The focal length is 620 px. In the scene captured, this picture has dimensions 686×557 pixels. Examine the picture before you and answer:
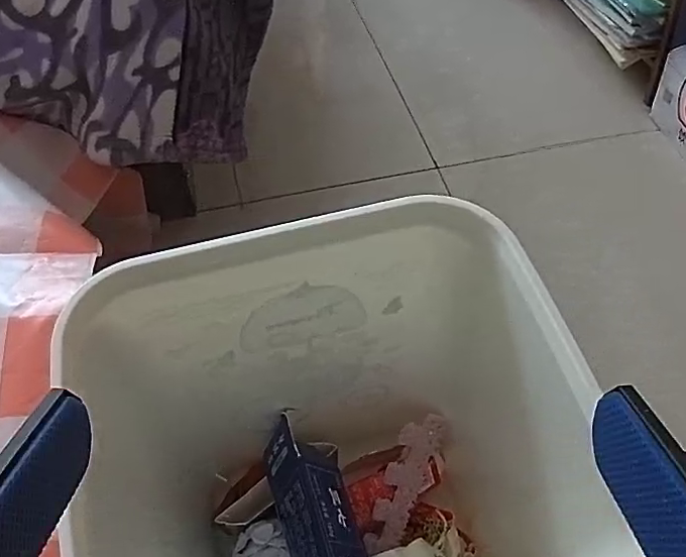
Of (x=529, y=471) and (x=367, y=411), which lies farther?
(x=367, y=411)

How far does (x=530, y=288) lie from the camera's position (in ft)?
0.910

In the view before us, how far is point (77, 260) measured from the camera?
0.322 metres

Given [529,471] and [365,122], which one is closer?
[529,471]

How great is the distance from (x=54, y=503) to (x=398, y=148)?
2.233 feet

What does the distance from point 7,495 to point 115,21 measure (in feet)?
1.389

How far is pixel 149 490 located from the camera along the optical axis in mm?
325

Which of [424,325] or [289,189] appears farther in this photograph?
[289,189]

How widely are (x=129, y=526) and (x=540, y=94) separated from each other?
0.739 meters

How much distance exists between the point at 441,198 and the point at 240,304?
11.8cm

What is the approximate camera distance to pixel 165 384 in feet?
1.169

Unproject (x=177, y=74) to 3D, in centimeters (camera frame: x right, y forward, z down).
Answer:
(-13.5, 47.2, -16.4)

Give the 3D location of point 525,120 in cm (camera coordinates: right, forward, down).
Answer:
(23.5, 75.9, -20.1)

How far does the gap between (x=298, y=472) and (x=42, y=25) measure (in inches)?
15.03

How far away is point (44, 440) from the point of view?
3.51 inches

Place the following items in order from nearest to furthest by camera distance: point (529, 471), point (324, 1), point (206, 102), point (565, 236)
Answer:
point (529, 471) < point (206, 102) < point (565, 236) < point (324, 1)

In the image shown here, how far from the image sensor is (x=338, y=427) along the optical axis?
46.1 centimetres

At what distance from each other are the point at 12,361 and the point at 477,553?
1.107 ft

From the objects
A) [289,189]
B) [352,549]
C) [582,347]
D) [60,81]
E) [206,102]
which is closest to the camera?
[352,549]

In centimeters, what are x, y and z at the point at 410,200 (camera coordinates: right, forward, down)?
(3.4, 31.1, -3.9)

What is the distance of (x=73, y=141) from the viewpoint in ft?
1.652

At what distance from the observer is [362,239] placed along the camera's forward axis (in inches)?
12.40

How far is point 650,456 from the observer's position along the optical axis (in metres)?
0.085
